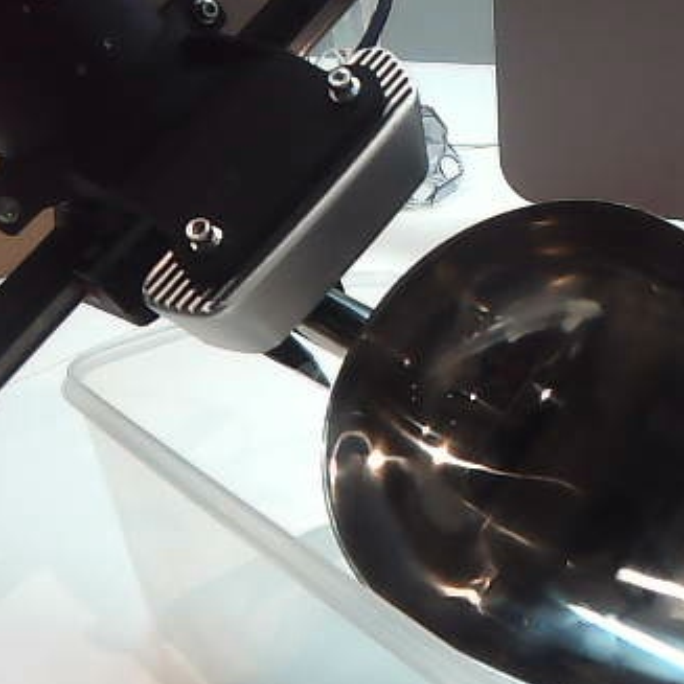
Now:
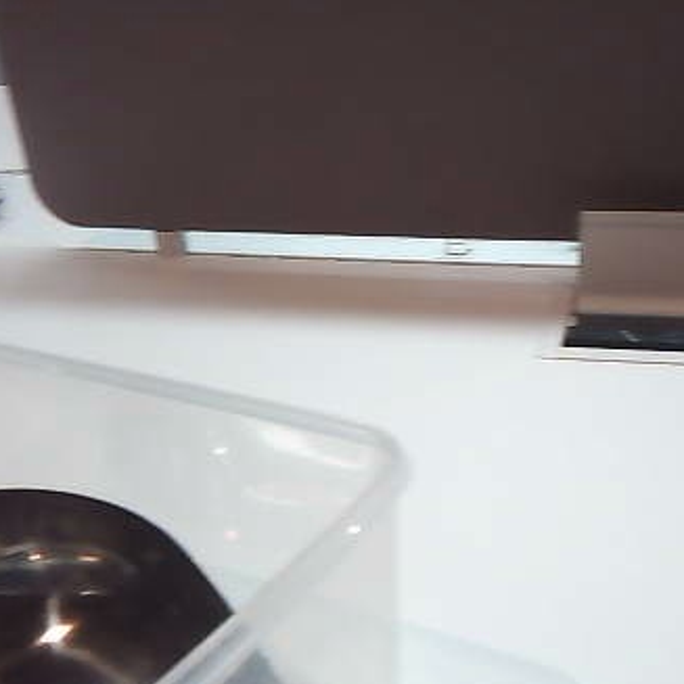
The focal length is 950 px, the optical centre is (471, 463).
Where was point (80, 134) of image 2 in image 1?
[559, 115]
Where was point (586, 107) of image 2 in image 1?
out of view
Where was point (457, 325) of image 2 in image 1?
out of view
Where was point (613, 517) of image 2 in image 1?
out of view
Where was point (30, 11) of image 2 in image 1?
out of view
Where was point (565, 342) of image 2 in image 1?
out of view
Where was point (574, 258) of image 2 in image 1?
out of view
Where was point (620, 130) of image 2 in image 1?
out of view
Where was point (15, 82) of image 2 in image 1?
[510, 62]
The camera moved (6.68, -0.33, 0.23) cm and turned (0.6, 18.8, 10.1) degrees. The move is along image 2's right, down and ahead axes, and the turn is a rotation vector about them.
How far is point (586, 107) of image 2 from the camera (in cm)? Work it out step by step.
In image 1: out of view, so can't triangulate
Depth by eye ≈ 57.9 cm
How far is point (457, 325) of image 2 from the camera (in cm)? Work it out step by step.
In image 1: out of view, so can't triangulate
Depth by eye ≈ 58.6 cm
